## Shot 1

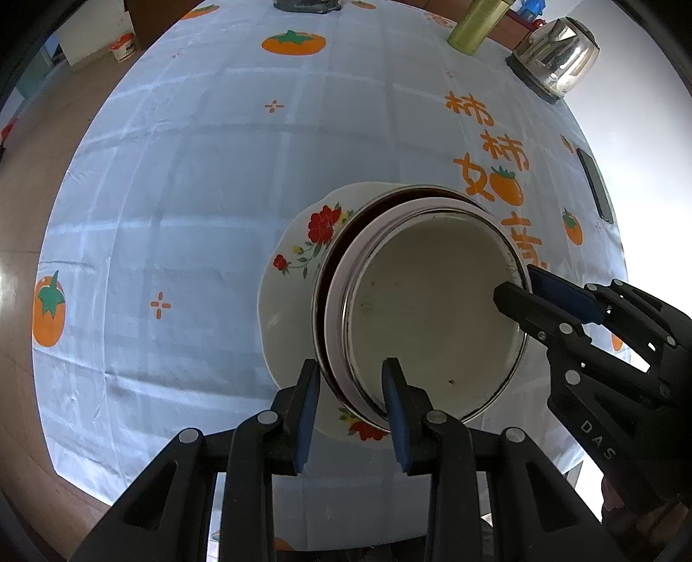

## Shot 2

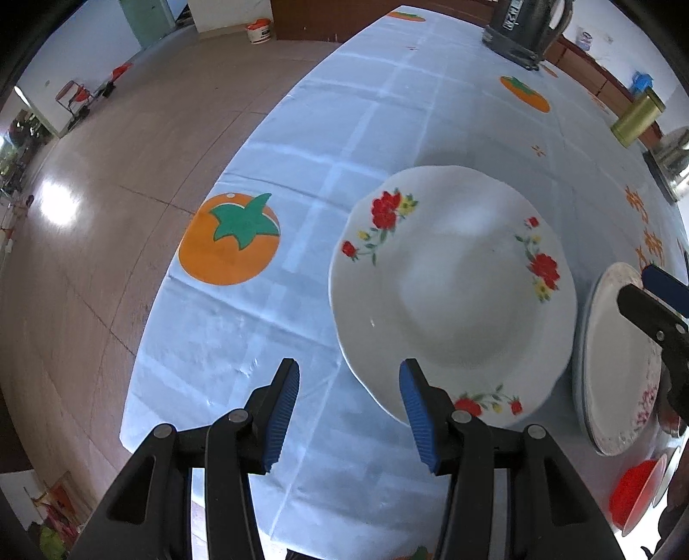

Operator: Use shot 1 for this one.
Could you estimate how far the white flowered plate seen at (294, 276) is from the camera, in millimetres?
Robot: Approx. 161mm.
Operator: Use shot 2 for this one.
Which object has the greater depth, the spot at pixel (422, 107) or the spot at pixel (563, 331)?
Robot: The spot at pixel (422, 107).
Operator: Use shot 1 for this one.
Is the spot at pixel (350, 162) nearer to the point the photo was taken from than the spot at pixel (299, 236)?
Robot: No.
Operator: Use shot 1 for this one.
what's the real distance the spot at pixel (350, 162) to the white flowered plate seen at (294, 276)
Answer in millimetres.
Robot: Approx. 129mm.
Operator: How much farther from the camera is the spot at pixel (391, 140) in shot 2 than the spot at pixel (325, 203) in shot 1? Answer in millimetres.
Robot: 42mm.
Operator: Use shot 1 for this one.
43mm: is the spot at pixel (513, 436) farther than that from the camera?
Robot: Yes.
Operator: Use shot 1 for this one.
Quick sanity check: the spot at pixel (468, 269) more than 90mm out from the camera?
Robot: Yes.
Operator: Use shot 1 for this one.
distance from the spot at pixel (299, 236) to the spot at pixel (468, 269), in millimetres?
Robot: Approx. 103mm.
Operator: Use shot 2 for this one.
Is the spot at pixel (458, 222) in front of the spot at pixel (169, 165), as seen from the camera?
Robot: Yes.
